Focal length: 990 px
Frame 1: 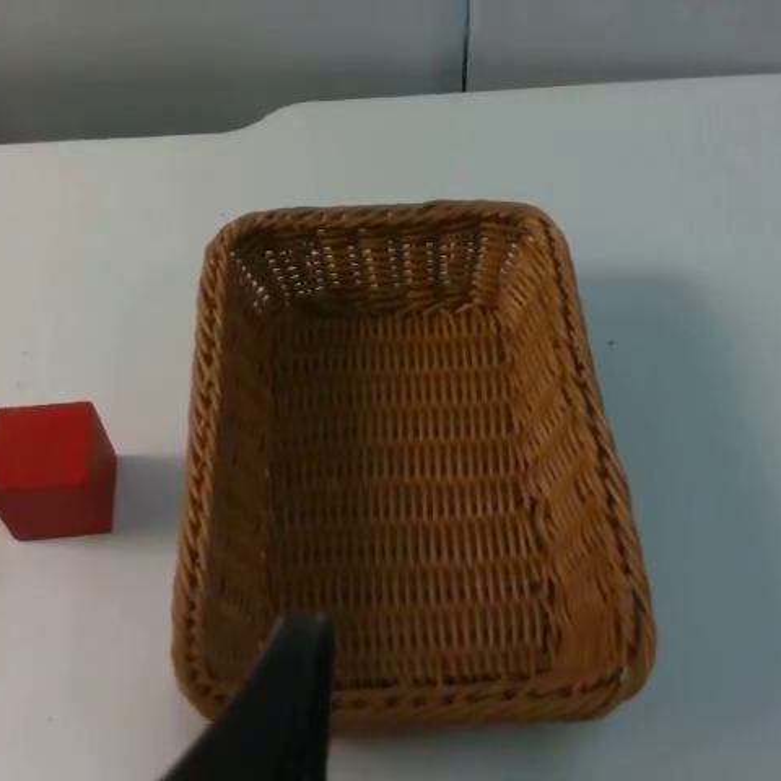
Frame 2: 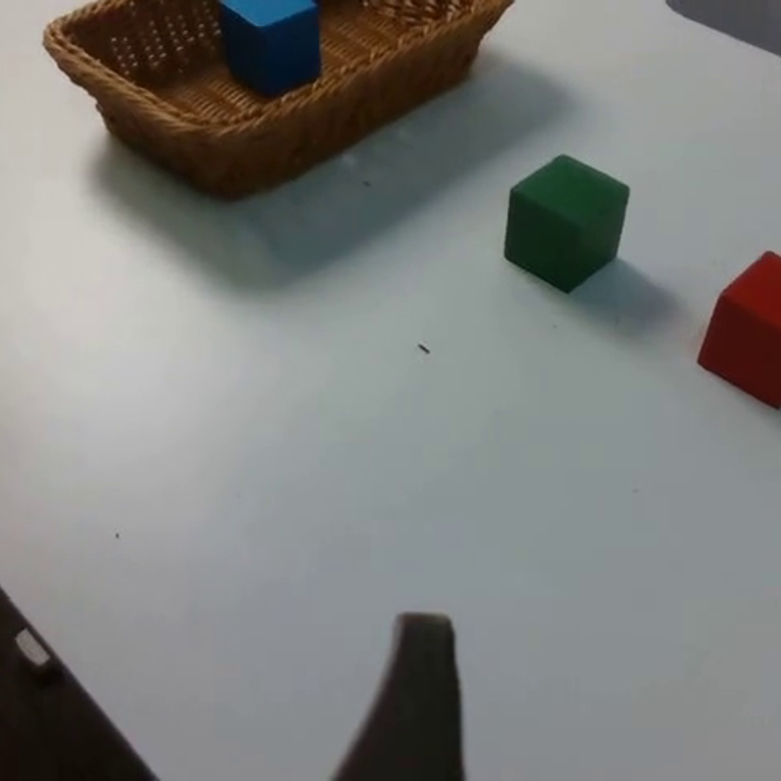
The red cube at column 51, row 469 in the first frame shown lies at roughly 0.479 m from the camera.
